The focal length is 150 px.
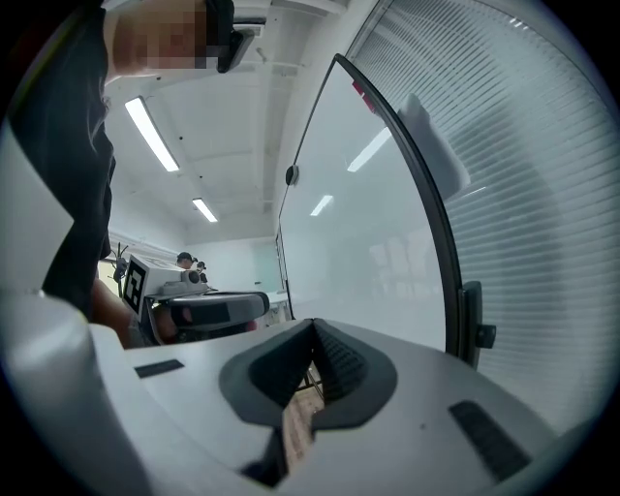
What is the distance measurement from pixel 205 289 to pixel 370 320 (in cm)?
31.2

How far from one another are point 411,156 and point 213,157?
317.2 centimetres

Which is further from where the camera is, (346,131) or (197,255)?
(197,255)

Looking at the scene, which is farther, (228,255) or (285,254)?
(228,255)

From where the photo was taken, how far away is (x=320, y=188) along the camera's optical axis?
43.8cm

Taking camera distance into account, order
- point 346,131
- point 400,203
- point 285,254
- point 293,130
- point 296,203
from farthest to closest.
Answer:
point 293,130 > point 285,254 > point 296,203 > point 346,131 > point 400,203

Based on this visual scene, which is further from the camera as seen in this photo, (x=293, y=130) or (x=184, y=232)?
(x=184, y=232)

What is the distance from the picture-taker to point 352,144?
0.875 ft

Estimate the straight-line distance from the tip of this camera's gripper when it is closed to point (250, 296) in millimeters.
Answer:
63

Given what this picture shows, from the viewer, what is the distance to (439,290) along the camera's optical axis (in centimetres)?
14.4

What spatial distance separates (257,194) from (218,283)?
109.66 inches

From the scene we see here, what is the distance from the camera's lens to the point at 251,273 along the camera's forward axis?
4.107 meters

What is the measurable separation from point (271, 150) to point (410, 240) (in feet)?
9.915

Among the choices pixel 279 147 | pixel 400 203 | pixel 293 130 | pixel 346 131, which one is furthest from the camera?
pixel 279 147

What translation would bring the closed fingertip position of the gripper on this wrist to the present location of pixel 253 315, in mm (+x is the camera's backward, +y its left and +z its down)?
(-27, 52, 16)

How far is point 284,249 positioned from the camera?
1.221 m

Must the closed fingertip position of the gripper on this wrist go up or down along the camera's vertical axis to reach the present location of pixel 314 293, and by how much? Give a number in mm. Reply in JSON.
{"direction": "down", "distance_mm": 145}

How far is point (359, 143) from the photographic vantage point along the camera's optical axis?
0.801 feet

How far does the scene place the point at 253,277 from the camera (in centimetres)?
410.2

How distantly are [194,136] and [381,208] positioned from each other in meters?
2.926

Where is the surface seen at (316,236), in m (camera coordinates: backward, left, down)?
(-0.517, -0.014, -0.036)

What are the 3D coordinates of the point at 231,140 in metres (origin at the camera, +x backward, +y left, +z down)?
(-1.950, 1.362, -1.776)

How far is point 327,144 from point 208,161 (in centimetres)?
300.8

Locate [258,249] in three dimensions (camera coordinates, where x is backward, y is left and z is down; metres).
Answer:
(-4.292, 1.648, 0.080)

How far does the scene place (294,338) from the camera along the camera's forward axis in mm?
81

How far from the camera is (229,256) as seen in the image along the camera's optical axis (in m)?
4.013

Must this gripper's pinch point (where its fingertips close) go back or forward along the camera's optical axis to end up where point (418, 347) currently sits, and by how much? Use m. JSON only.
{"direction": "back", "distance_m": 0.052}
